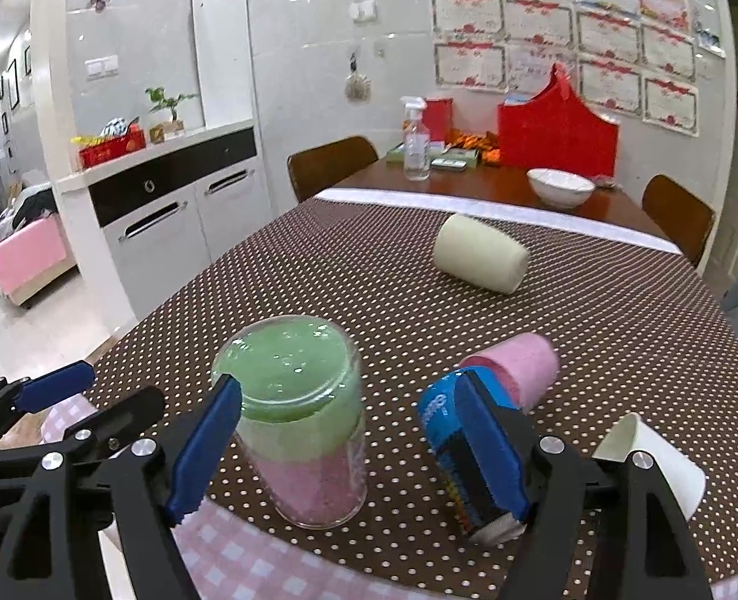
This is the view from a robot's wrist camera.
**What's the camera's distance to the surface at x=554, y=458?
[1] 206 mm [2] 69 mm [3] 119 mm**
[2]

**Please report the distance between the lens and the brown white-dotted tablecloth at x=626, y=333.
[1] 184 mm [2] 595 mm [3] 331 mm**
[3]

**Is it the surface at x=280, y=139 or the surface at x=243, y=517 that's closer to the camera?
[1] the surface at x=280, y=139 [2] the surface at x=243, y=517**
[2]

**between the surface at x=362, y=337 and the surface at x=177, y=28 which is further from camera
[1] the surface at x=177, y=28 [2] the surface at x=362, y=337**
[1]

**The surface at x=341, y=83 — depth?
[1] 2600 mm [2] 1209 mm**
[2]

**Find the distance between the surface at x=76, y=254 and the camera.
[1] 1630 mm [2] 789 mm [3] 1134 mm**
[3]

